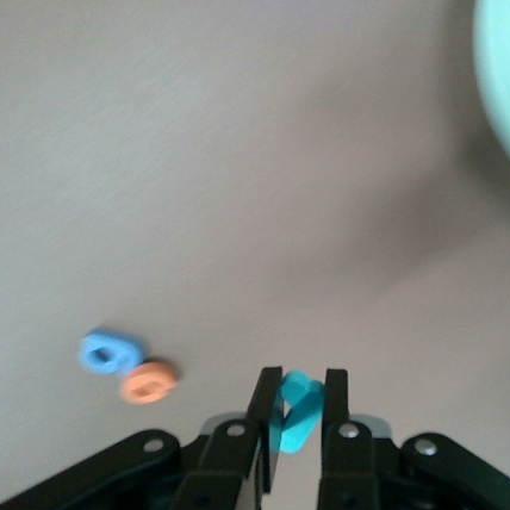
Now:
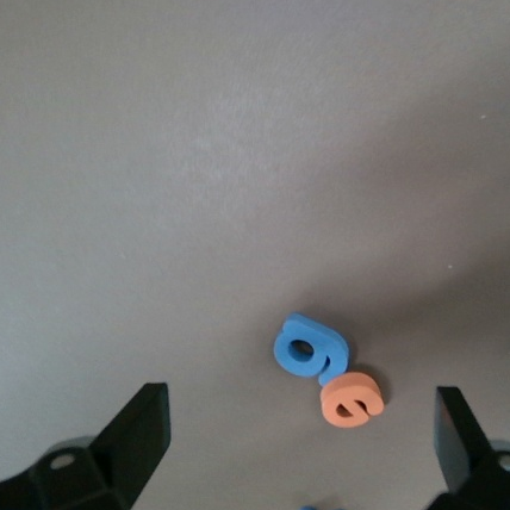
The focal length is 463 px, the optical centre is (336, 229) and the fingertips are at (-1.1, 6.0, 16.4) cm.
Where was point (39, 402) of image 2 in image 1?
out of view
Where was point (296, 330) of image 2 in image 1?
[94, 343]
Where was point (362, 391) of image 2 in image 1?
[156, 375]
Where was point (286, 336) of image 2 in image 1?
[86, 349]
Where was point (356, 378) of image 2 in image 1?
[150, 367]
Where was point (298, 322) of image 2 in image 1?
[95, 337]
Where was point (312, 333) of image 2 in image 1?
[109, 342]
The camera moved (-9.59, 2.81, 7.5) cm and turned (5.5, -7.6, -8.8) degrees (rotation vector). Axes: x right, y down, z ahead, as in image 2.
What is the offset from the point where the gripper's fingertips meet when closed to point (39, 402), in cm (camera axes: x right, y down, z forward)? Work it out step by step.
Same point in image 1: out of view, so can't triangulate
Estimated depth ≈ 23.1 cm
Right of the camera ≈ -15.0 cm
Down from the camera ≈ 8.7 cm
From the fingertips = (right, down, depth) − fingertips = (-15.0, 8.7, 23.1) − (-1.1, 6.0, 16.4) = (-13.9, 2.7, 6.7) cm
Between the fingers? no
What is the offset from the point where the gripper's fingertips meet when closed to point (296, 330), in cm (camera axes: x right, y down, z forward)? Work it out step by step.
Same point in image 1: (94, 343)
Lens distortion: small
With the camera's turn undone = (94, 343) rotated by (-5.5, 7.6, 8.8) degrees = (146, 350)
Disparity in x = 146 − 296 = -150 px
Pixels from centre = 146 − 336 = -190 px
Depth = (focal length × move right − pixels from centre × move ahead) ÷ disparity = (463 × (-9.59) − (-190) × 7.5) ÷ (-150) = (-4440.17 − (-1425)) ÷ (-150) = -3015.17 ÷ (-150) = 20.1 cm
Right of the camera = (x − centre x) × depth ÷ focal length = (296 − 336) × 20.1 ÷ 463 = -1.7 cm
Down from the camera = (y − centre y) × depth ÷ focal length = (330 − 229) × 20.1 ÷ 463 = 4.4 cm
From the fingertips = (right, down, depth) − fingertips = (-1.7, 4.4, 20.1) − (-1.1, 6.0, 16.4) = (-0.6, -1.6, 3.7) cm
Between the fingers? no
